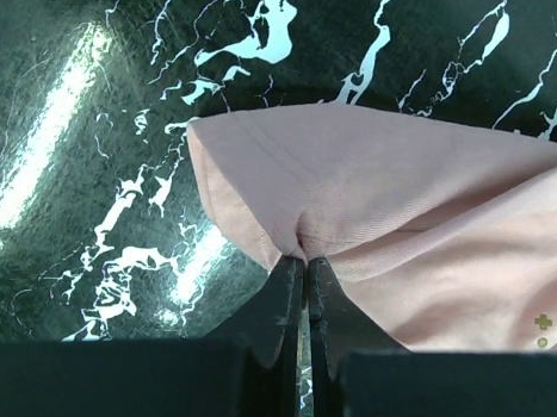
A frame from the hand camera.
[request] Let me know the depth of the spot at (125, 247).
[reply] 0.257m
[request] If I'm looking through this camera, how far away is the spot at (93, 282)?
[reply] 0.260m
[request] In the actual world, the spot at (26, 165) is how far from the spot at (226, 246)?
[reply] 0.107m
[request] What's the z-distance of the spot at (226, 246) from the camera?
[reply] 0.267m
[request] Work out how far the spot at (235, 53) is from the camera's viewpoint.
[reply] 0.235m
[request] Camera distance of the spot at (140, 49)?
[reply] 0.227m
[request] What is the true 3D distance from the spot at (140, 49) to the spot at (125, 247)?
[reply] 0.103m
